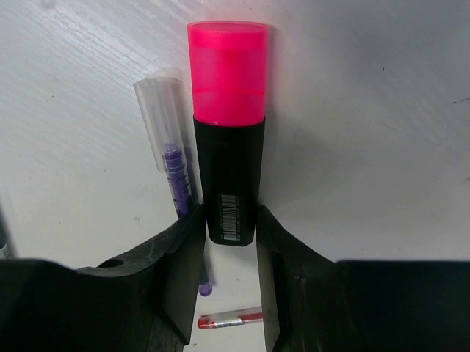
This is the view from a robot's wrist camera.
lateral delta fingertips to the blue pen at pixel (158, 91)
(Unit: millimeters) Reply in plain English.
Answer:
Centering the tool tip on the blue pen at pixel (158, 91) calls for a sideways translation of 27 millimeters to the left.
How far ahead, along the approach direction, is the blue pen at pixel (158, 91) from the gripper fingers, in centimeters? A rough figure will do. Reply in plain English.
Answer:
The forward offset of the blue pen at pixel (158, 91) from the gripper's fingertips along the gripper's axis is 2 centimeters.
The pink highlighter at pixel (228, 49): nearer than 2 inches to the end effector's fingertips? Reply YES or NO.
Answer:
NO
